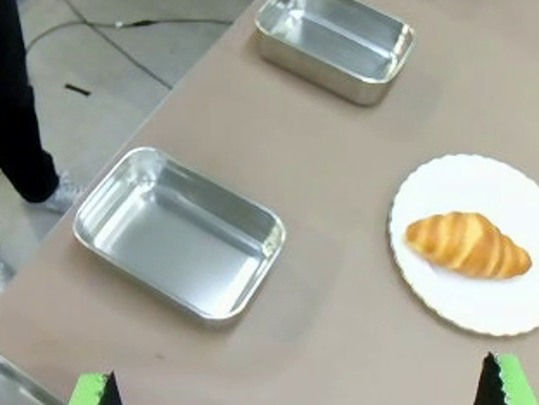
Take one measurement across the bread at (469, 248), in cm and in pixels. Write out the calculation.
True span ≈ 6.6 cm
Edges: (469, 213), (469, 276)
Span in pixels = 276 - 213 = 63 px
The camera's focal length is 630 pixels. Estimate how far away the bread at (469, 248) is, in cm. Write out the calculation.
Depth = focal length * true span / span in pixels = 630 * 6.6 / 63 = 66.0 cm
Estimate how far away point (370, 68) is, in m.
0.787
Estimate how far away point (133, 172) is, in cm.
62.9
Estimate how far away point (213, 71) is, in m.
0.758
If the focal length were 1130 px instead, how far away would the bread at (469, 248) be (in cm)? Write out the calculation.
Depth = focal length * true span / span in pixels = 1130 * 6.6 / 63 = 118.4 cm
